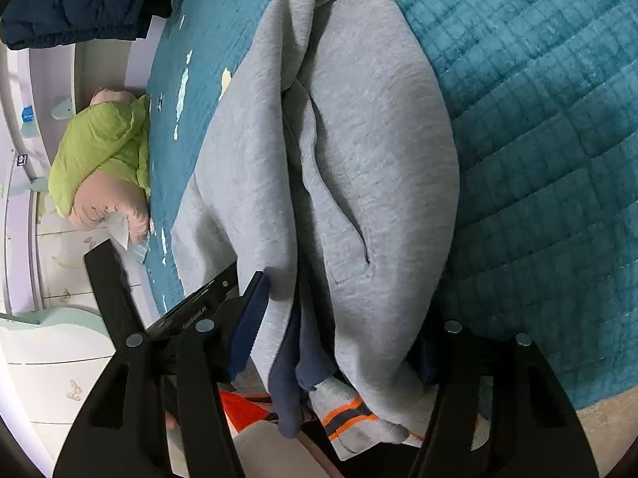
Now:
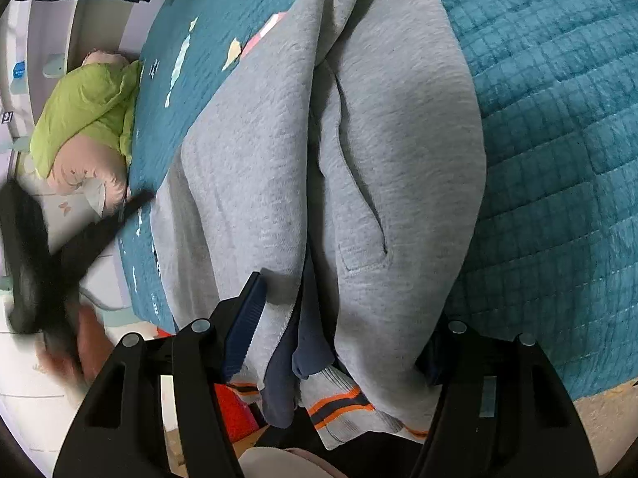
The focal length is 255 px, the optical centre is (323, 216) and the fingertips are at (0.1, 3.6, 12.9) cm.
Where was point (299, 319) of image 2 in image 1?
[299, 332]
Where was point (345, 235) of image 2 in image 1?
[331, 250]
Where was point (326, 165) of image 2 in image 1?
[307, 185]
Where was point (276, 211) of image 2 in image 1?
[261, 231]
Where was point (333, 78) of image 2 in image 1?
[307, 97]
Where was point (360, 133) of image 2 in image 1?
[336, 149]
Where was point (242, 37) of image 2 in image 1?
[231, 67]
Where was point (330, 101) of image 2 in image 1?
[306, 121]
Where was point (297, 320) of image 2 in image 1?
[296, 332]
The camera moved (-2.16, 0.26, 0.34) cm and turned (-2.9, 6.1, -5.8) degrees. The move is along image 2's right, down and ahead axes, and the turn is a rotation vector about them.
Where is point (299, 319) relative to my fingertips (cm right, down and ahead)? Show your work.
In image 1: (299, 332)
Lens distortion: small
With the camera's turn undone = (299, 332) rotated by (2.9, -6.1, 5.8) degrees = (261, 314)
Shift in x = 261 - 299 = -38 px
Pixels from centre = 261 - 323 = -62 px
Depth = (focal length * move right - pixels from centre * move ahead) / shift = (255 * (-2.16) - (-62) * 0.34) / (-38) = (-550.8 - (-21.08)) / (-38) = -529.72 / (-38) = 13.9 cm
Right of the camera ~ -1.4 cm
Down from the camera ~ 6.0 cm
From the fingertips = (right, down, depth) - fingertips = (-1.4, 6.0, 13.9) - (0.1, 3.6, 12.9) = (-1.5, 2.4, 1.0) cm
If I closed now, would that point be between the fingertips? no
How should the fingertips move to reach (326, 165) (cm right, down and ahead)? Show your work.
In image 1: (307, 185)
Lens distortion: small
With the camera's turn undone = (307, 185) rotated by (2.9, -6.1, 5.8) degrees = (283, 168)
Shift in x = 283 - 326 = -43 px
Pixels from centre = 283 - 323 = -40 px
Depth = (focal length * move right - pixels from centre * move ahead) / shift = (255 * (-2.16) - (-40) * 0.34) / (-43) = (-550.8 - (-13.6)) / (-43) = -537.2 / (-43) = 12.5 cm
Right of the camera = (x - centre x) * depth / focal length = (326 - 323) * 12.5 / 255 = 0.1 cm
Down from the camera = (y - centre y) * depth / focal length = (165 - 216) * 12.5 / 255 = -2.5 cm
From the fingertips = (right, down, depth) - fingertips = (0.1, -2.5, 12.5) - (0.1, 3.6, 12.9) = (0.0, -6.1, -0.4) cm
If I closed now, would that point be between the fingertips? no
